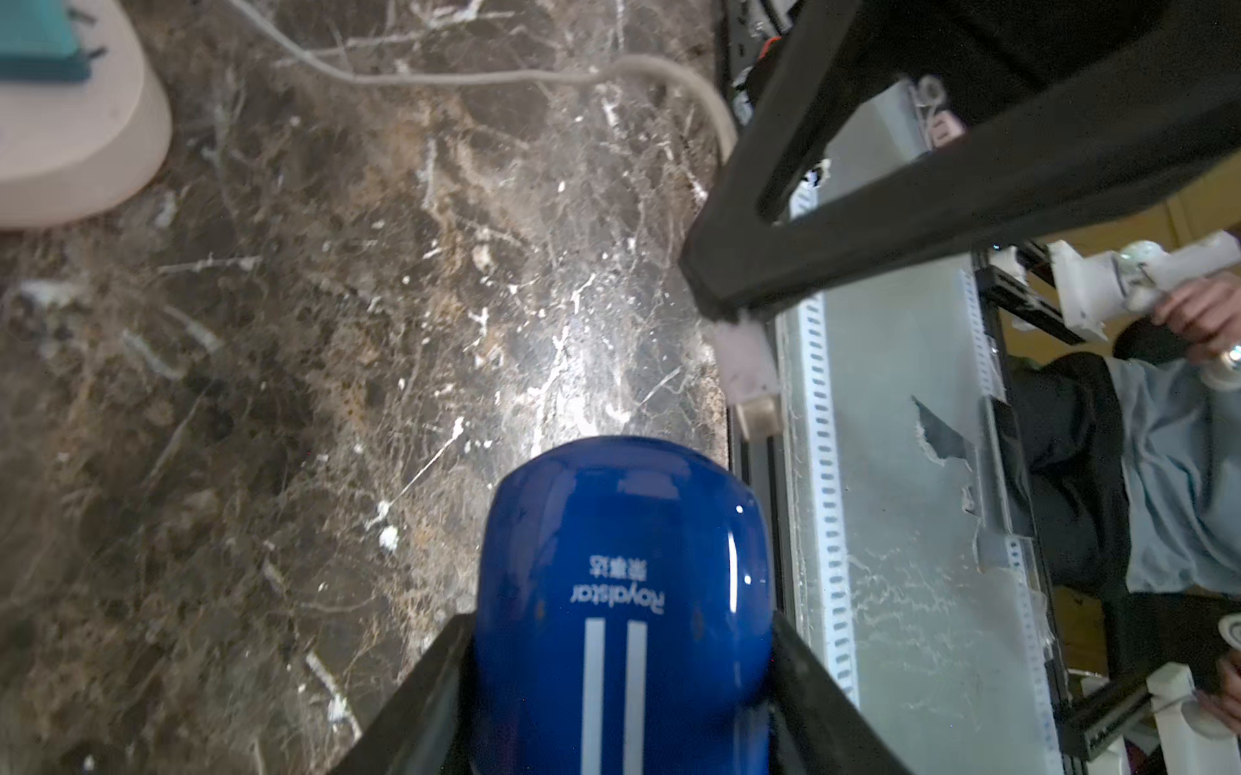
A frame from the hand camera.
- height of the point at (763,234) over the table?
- 18.8 cm.
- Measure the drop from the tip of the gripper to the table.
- 14.5 cm.
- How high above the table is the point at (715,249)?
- 18.0 cm.
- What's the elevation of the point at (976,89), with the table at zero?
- 21.1 cm.
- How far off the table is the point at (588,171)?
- 0.0 cm.
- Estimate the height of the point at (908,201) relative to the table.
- 20.7 cm.
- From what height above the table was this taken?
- 23.4 cm.
